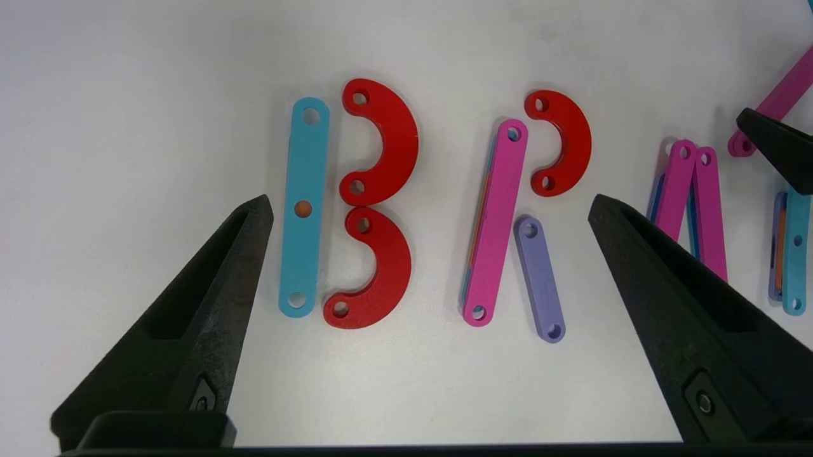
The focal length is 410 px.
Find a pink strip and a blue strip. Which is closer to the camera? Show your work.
Pink strip: at (509, 148), depth ≈ 25.4 cm
Blue strip: at (309, 134), depth ≈ 22.1 cm
Depths: 22.1 < 25.4
Answer: blue strip
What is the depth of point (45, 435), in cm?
20.8
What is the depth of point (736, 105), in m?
0.31
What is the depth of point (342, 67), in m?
0.24
